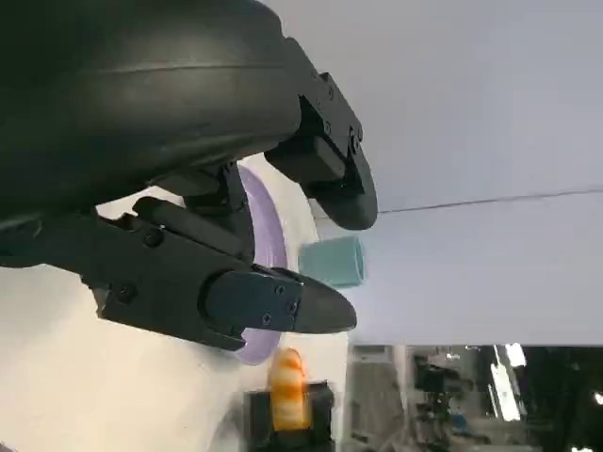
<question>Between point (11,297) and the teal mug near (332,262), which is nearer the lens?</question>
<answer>Point (11,297).</answer>
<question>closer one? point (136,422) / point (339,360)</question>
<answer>Point (136,422).</answer>
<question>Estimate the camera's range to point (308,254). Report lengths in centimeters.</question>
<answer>65.4 cm.</answer>
